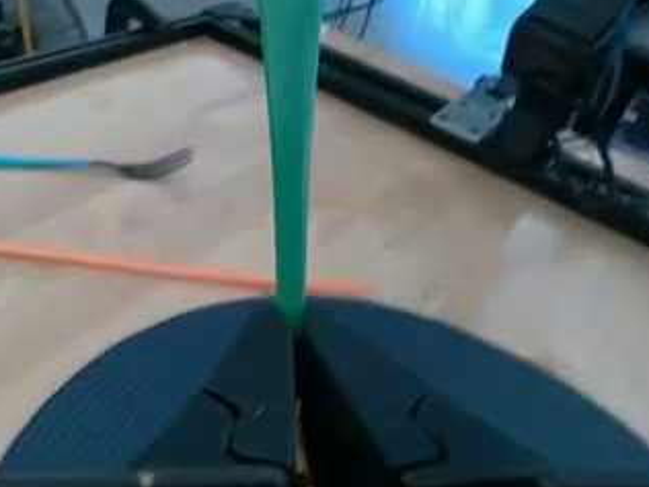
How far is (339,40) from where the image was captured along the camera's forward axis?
81.6 cm

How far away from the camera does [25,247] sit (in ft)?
1.313

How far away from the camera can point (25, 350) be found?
1.117 feet

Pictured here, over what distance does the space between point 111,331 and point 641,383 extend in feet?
1.115

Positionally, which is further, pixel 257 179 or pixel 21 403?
pixel 257 179

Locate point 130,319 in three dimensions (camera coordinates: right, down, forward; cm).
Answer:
(-11.4, 4.5, 38.0)

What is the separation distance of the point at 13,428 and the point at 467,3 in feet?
13.279

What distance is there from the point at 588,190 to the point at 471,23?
3.298m

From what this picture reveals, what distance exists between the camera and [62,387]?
324 millimetres

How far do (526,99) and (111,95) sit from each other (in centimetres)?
38.0

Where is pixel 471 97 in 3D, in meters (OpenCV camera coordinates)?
(0.151, -0.155, 0.725)

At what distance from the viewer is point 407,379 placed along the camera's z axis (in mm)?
80

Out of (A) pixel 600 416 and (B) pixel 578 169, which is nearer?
(A) pixel 600 416

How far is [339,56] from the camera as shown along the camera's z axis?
75.5 centimetres

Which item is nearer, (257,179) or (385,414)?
(385,414)

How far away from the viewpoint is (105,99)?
57.5cm

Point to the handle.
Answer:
[290, 280]

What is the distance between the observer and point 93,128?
529 mm
